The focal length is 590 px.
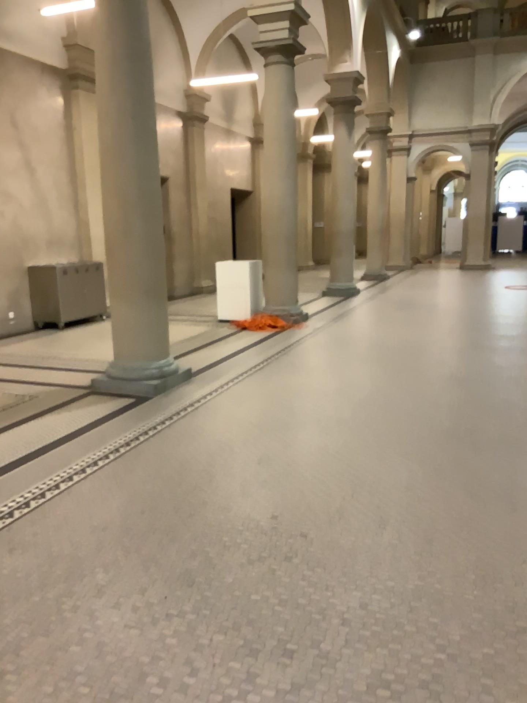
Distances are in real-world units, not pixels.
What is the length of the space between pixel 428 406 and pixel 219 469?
203 cm

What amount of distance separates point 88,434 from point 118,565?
192 cm

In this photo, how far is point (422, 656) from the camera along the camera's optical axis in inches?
82.2

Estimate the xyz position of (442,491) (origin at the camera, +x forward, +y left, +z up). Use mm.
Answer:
(3377, -1029, -846)

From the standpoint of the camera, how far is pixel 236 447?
417 cm

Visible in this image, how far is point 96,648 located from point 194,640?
36 cm

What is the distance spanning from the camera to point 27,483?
360cm

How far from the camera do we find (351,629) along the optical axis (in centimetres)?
224

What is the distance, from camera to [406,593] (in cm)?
245

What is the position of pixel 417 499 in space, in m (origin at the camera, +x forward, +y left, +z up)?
(3.29, -0.86, -0.87)

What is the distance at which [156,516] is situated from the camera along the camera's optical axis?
10.4ft

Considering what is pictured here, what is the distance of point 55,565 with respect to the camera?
8.89 feet

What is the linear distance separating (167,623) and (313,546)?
0.82 meters

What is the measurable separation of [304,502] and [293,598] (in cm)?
88

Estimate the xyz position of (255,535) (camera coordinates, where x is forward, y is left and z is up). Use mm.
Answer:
(2947, 35, -958)

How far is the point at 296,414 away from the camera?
486 cm

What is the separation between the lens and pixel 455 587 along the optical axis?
8.13 ft
